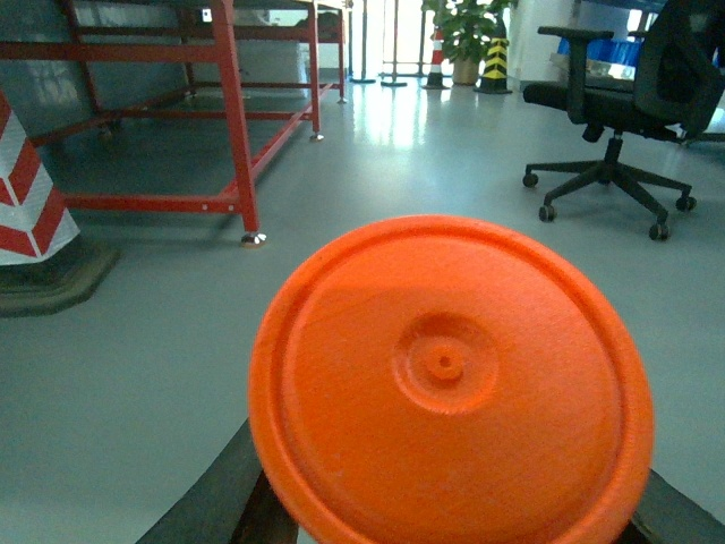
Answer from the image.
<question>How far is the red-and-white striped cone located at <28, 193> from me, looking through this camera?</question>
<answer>111.6 cm</answer>
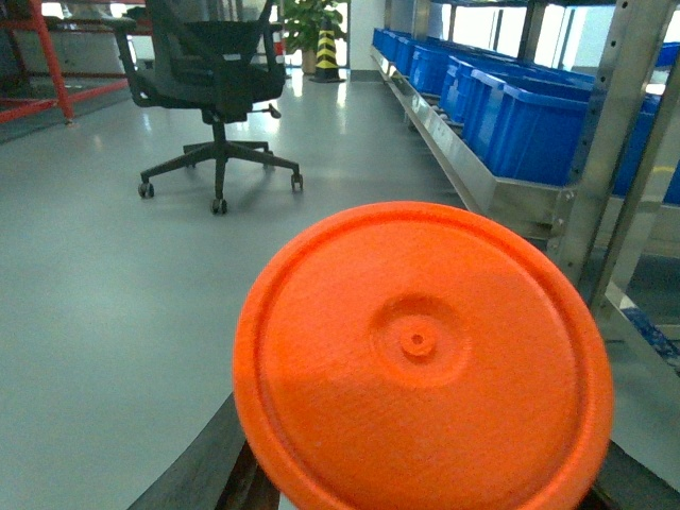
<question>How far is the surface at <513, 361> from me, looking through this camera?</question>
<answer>6.3 cm</answer>
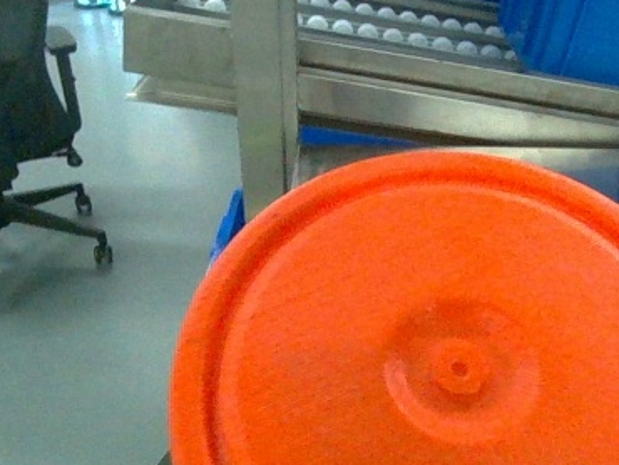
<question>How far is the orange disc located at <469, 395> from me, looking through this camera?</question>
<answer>6.2 cm</answer>
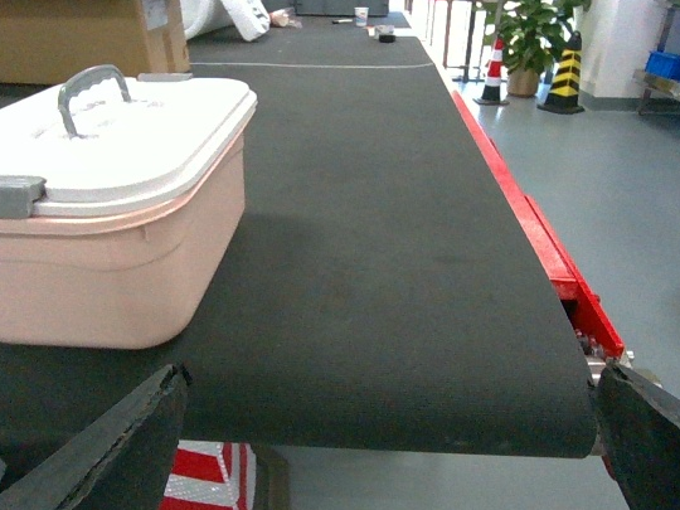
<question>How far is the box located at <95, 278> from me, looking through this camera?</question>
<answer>37.1 cm</answer>
